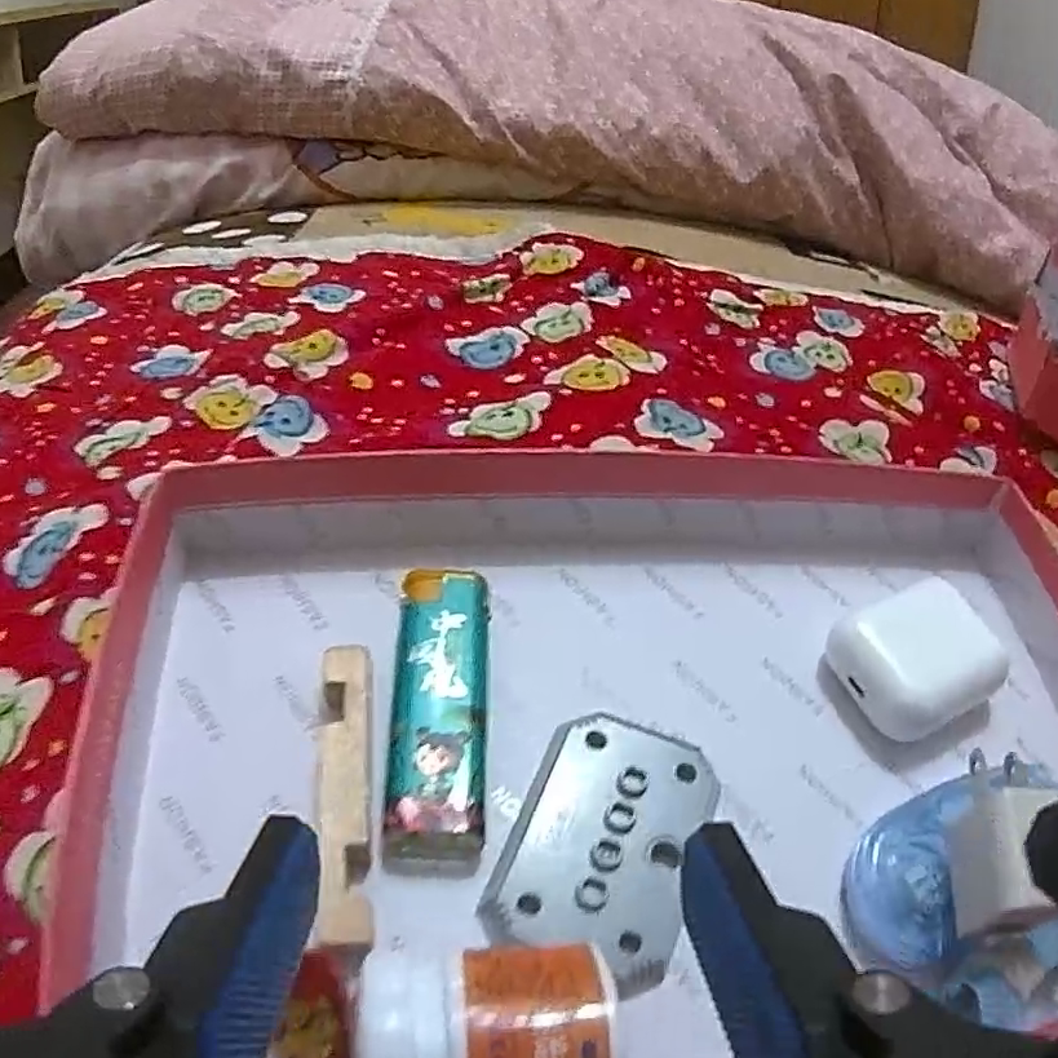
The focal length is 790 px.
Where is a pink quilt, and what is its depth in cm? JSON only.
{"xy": [593, 87], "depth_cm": 53.8}
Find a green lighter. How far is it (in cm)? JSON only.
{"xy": [441, 739], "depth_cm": 18.3}
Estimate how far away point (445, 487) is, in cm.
22.3
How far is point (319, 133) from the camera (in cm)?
54.2
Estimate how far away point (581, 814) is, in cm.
17.9
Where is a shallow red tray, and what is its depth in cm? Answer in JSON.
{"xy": [102, 681], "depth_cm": 16.5}
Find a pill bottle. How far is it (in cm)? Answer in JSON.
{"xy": [490, 1049], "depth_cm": 11.3}
